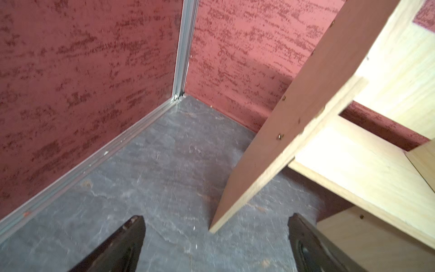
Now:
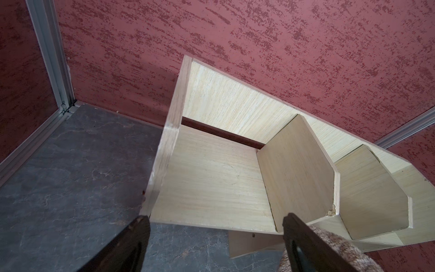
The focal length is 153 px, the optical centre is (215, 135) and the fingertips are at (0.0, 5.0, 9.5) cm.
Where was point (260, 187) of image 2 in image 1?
[428, 193]
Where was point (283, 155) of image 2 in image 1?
out of view
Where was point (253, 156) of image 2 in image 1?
[402, 155]
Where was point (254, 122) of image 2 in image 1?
[425, 97]
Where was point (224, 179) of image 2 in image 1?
[371, 162]
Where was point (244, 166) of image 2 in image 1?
[393, 160]
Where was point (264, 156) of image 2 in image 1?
[427, 153]
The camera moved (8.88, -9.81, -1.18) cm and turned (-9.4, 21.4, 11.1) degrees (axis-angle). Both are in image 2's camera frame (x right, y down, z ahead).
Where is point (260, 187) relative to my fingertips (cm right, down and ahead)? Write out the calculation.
Match in image 1: (428, 193)
Lens distortion: small
Corrected for the turn = (428, 193) rotated by (9.4, -21.4, -11.1) degrees = (314, 129)
Parallax in y = 129 - 187 = -58 px
Pixels from centre = 129 - 135 = -6 px
Depth = (focal length · move down - pixels from centre · move ahead) / parallax = (153 · (-9.81) - (-6) · (-1.18)) / (-58) = (-1500.93 - 7.08) / (-58) = -1508.01 / (-58) = 26.0 cm
Right of the camera ≈ 7.6 cm
Down from the camera ≈ 8.4 cm
From the fingertips = (right, down, depth) - fingertips = (7.6, 8.4, 26.0) - (0.0, 5.0, 9.5) = (7.6, 3.4, 16.5) cm
Between the fingers? no
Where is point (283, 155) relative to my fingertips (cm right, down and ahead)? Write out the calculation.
Match in image 1: out of view, so can't triangulate
Estimated depth ≈ 25.4 cm
Right of the camera = (x - centre x) · depth / focal length = (283 - 215) · 25.4 / 153 = 11.3 cm
Down from the camera = (y - centre y) · depth / focal length = (155 - 135) · 25.4 / 153 = 3.3 cm
From the fingertips = (right, down, depth) - fingertips = (11.3, 3.3, 25.4) - (0.0, 5.0, 9.5) = (11.3, -1.7, 15.9) cm
Between the fingers? no
